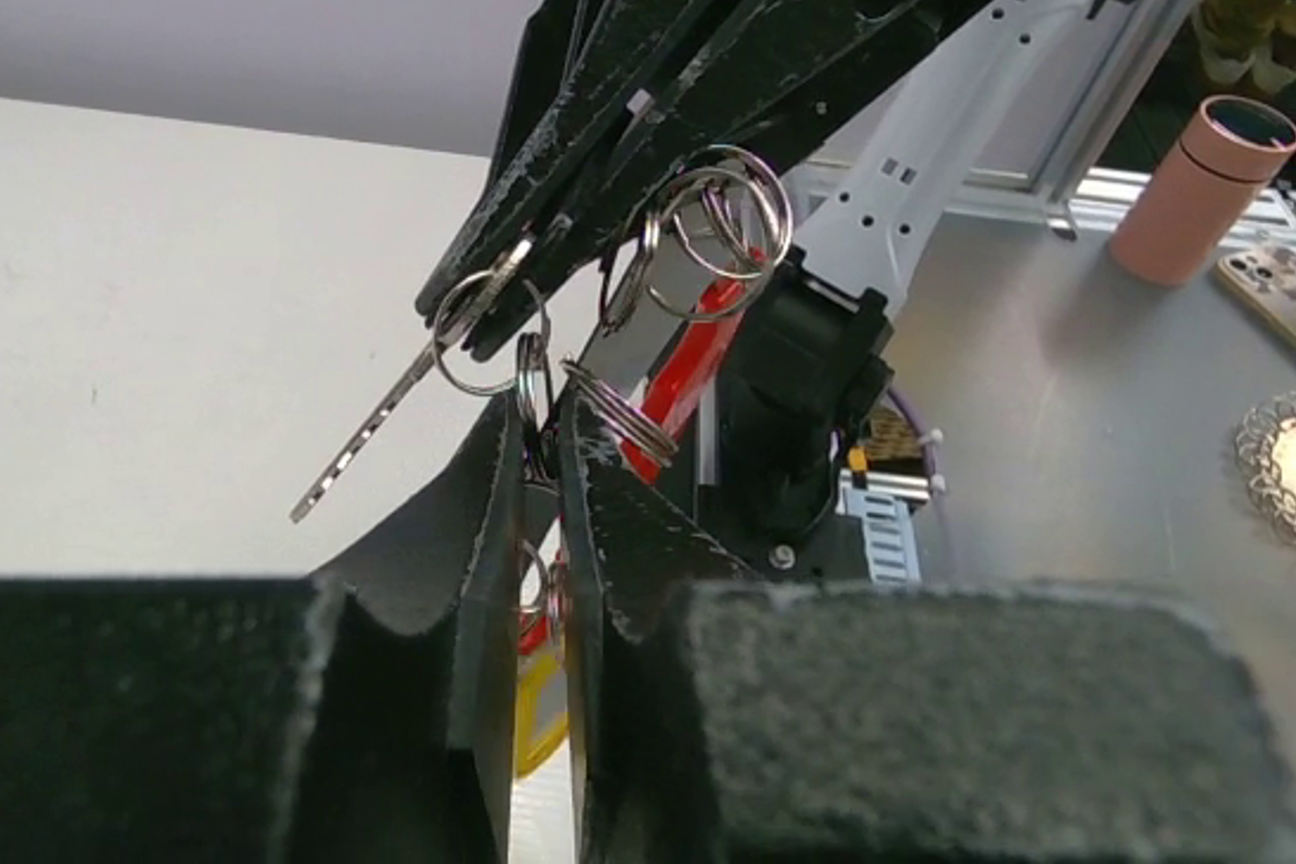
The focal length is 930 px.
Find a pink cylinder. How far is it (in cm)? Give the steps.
Position in the image: (1240, 141)
Opposite edges: (1163, 160), (1238, 218)
Size in pixels = √((1238 - 1163)² + (218 - 160)²) = 95 px
Real size ≈ 6.4 cm
Depth = focal length × real size / size in pixels = 930 × 6.4 / 95 = 62.7 cm
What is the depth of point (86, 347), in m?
0.60
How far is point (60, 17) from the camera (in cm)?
77.7
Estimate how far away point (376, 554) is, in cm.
8.5
